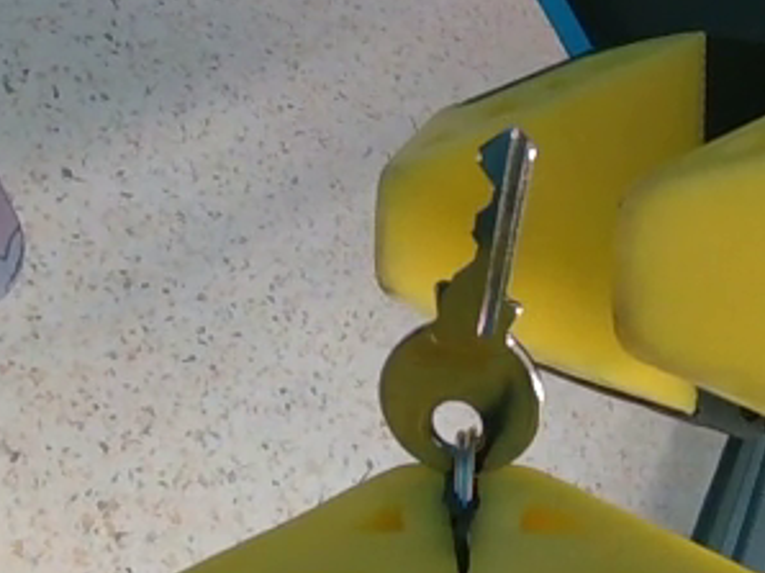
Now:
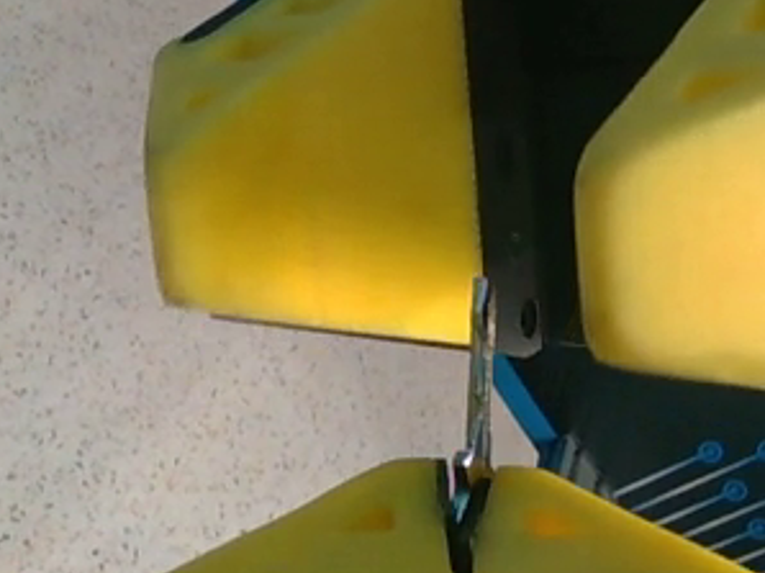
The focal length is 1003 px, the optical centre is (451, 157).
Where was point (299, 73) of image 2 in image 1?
moved
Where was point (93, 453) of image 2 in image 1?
[286, 289]
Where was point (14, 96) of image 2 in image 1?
out of view
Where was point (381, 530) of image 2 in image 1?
on the gripper
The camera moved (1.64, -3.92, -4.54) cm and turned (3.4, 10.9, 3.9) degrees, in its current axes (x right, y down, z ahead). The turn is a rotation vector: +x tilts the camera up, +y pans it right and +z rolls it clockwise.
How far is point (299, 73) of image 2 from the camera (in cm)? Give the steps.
Same point in image 1: it moved, so can't triangulate
Depth ≈ 10.6 cm
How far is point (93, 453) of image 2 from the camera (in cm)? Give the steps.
Same point in image 1: (286, 289)
Lens distortion: small
Corrected for the turn = (286, 289) rotated by (-3.4, -10.9, -3.9) degrees = (91, 377)
Shift in y = 377 - 453 = -76 px
Pixels from centre = 377 - 157 = 220 px
Depth = (focal length * move down - pixels from centre * move ahead) / shift = (1003 * (-3.92) - 220 * (-4.54)) / (-76) = (-3931.76 - (-998.8)) / (-76) = -2932.96 / (-76) = 38.6 cm
